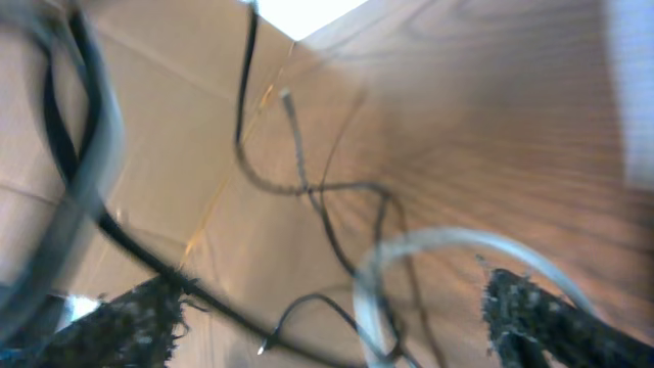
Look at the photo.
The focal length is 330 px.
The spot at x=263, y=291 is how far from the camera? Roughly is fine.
42 centimeters
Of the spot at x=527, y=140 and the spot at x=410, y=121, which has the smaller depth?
The spot at x=527, y=140
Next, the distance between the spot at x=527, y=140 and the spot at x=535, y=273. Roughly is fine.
8 centimeters
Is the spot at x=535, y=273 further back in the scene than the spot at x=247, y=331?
No
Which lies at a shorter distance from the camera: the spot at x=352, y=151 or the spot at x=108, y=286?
The spot at x=352, y=151
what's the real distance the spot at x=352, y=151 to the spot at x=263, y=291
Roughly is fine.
21 centimeters
